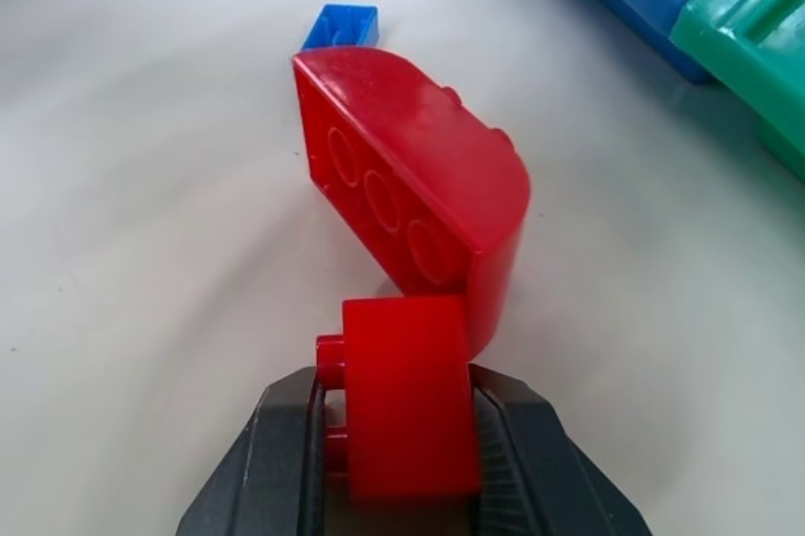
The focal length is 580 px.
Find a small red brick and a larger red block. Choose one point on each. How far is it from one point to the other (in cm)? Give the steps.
Small red brick: at (403, 394), depth ~ 8.3 cm
Larger red block: at (412, 170), depth ~ 9.6 cm
Gap across the image ~ 3.6 cm
Depth gap = 9.6 - 8.3 = 1.3 cm
Straight-line distance = sqrt(gap across the image**2 + depth gap**2) = sqrt(3.6**2 + 1.3**2) = 3.8 cm
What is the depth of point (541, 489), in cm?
6.5
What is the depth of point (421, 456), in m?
0.080
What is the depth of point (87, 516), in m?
0.103
